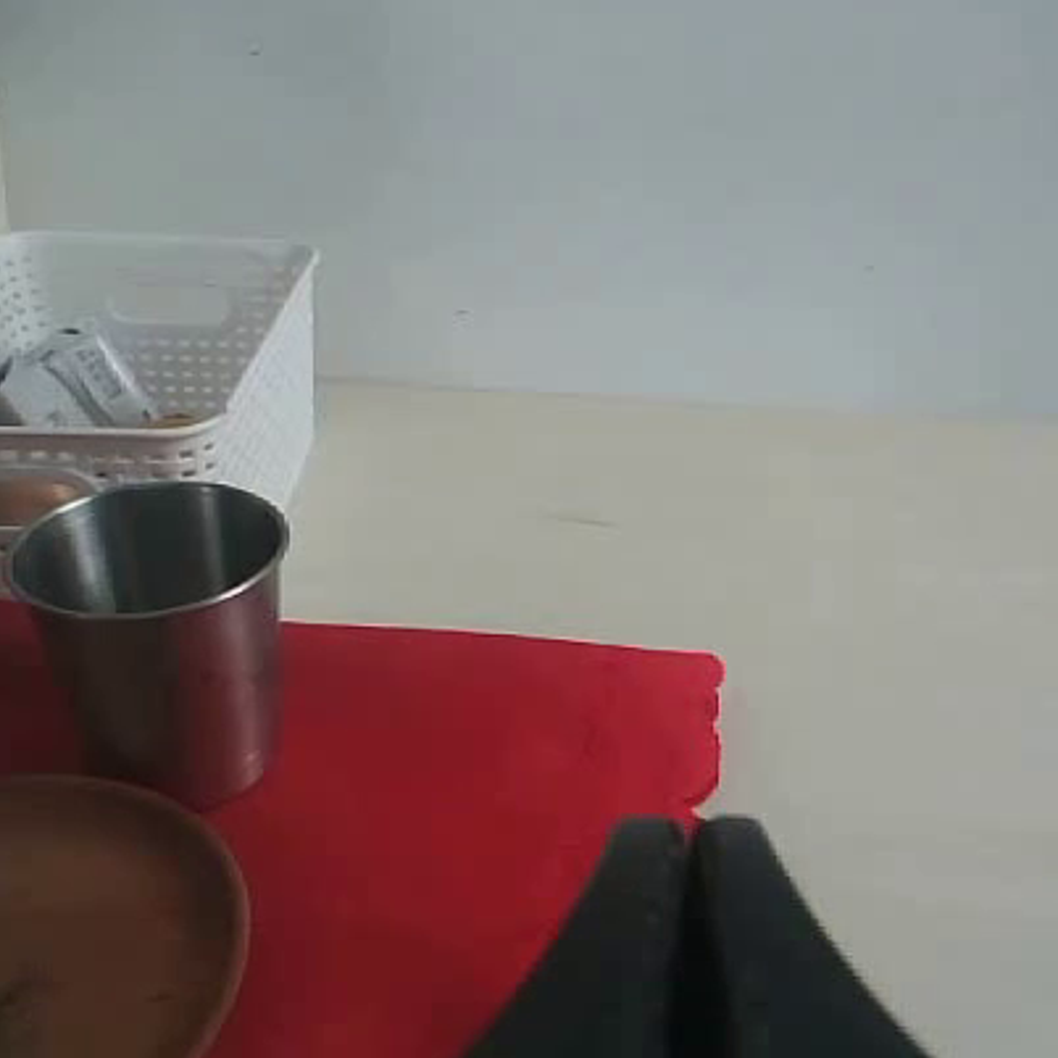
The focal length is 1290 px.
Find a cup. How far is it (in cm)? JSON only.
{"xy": [148, 582], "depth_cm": 41.8}
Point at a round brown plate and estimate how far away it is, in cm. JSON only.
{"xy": [43, 930], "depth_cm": 34.7}
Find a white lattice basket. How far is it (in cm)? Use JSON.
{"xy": [206, 319], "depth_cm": 62.8}
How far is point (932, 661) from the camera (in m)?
0.50
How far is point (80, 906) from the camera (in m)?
0.35
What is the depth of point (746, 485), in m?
0.62
